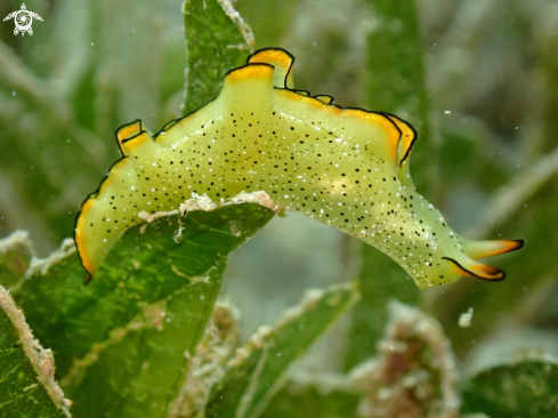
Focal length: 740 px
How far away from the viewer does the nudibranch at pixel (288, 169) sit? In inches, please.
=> 1.8
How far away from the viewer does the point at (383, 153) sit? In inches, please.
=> 1.8
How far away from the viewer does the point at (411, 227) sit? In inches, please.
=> 1.8
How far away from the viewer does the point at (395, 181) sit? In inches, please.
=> 1.8
